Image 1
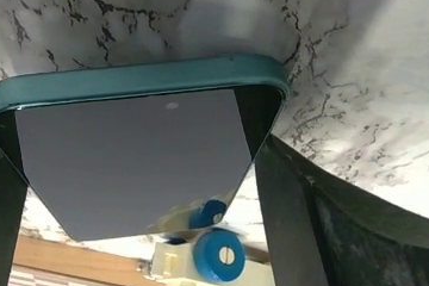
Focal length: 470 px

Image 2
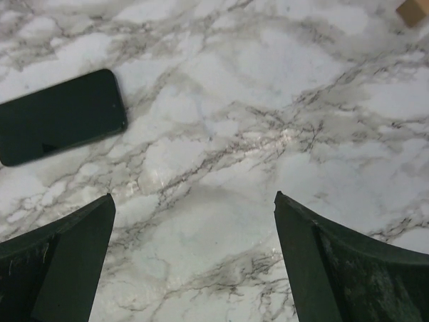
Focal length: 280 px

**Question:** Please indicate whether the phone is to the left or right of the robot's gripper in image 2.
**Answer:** left

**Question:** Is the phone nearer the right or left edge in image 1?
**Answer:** left

